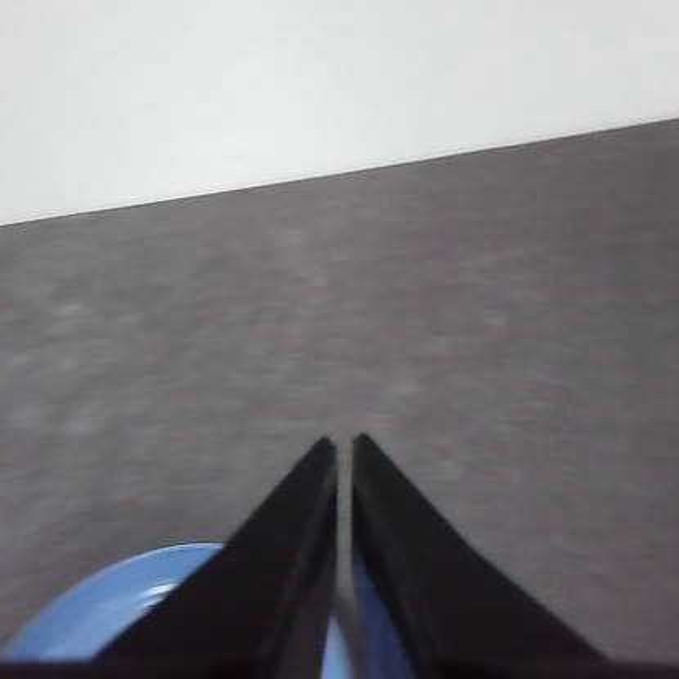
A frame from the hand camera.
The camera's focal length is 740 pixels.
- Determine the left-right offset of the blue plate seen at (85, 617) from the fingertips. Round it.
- From here, 14 centimeters to the left.
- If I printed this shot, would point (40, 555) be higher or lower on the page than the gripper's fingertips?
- Point (40, 555) is lower in the shot.
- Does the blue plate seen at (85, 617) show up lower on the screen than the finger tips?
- Yes.
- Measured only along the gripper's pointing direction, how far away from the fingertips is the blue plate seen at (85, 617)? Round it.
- About 21 centimeters, forward only.
